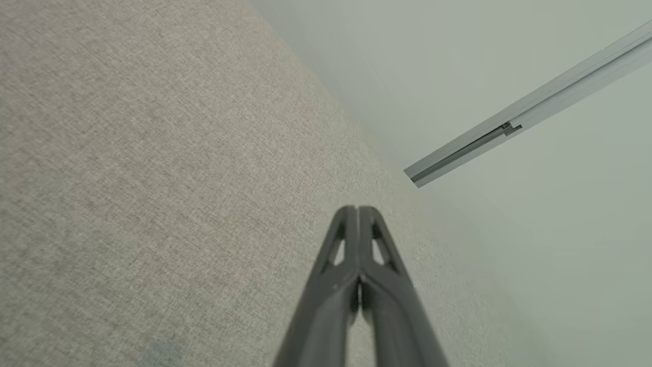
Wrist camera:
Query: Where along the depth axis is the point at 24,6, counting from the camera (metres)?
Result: 0.184 m
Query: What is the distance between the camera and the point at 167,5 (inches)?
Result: 10.5 in
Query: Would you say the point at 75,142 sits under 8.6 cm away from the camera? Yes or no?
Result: no
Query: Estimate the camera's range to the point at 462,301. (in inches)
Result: 14.9 in
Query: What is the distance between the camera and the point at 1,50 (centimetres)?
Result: 16.6 cm
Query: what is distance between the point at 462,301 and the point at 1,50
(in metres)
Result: 0.398 m
